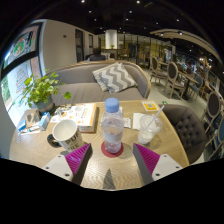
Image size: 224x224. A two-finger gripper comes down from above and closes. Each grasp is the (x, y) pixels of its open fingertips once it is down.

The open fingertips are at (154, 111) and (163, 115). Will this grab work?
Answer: Yes

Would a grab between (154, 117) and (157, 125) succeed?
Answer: No

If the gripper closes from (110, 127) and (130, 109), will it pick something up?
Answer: No

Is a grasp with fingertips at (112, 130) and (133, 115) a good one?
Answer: No

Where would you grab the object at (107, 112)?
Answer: [[102, 105], [124, 119]]

